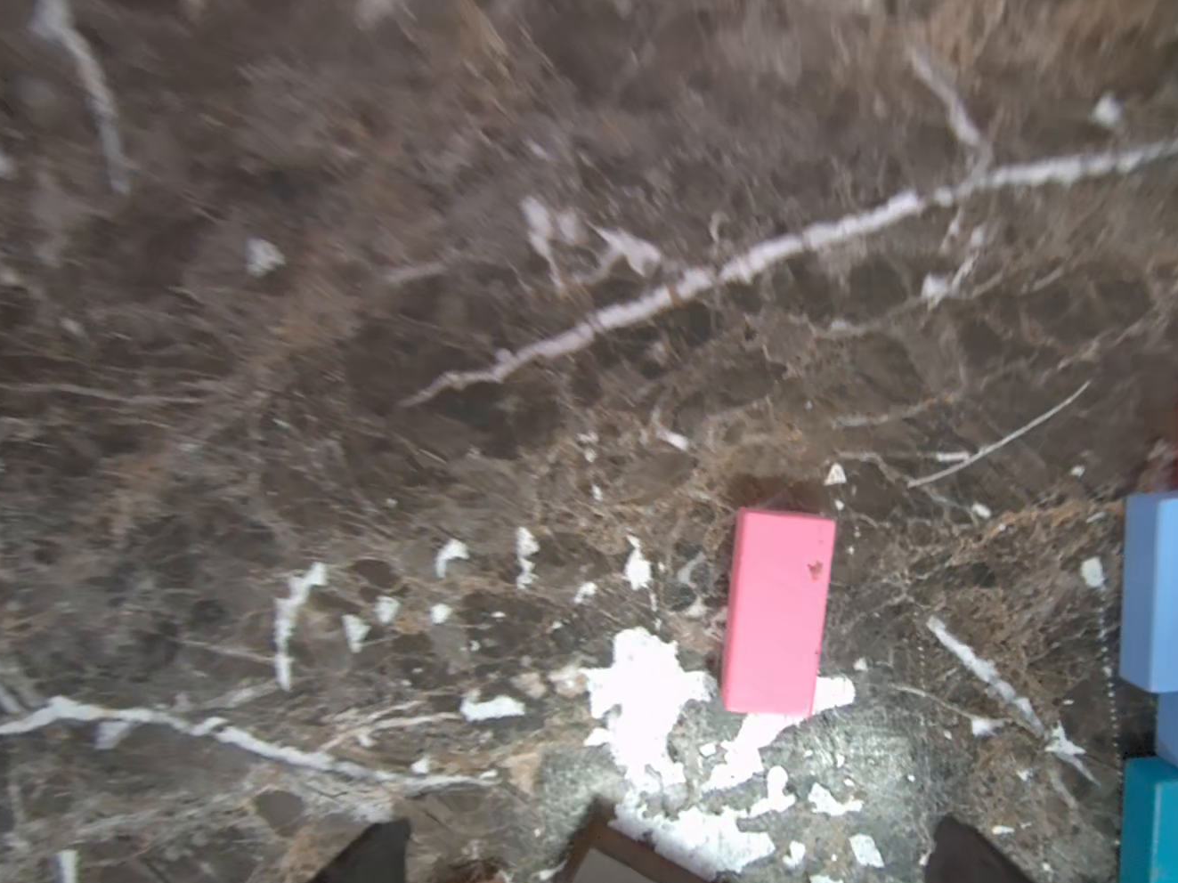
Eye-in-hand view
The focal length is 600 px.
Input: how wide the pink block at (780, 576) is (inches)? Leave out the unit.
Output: 1.2
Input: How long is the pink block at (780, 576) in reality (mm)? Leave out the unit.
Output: 60
